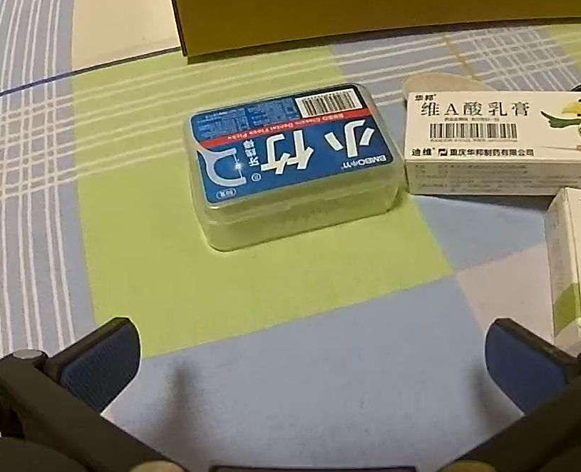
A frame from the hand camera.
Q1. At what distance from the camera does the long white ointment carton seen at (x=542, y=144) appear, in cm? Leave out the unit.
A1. 20

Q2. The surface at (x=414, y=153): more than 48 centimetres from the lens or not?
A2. No

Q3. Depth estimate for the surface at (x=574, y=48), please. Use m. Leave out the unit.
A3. 0.29

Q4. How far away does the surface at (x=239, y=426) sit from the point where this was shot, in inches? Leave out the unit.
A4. 7

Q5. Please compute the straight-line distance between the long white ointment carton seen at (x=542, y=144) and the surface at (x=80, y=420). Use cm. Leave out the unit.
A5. 20

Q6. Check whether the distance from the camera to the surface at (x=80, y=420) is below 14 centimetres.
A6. Yes

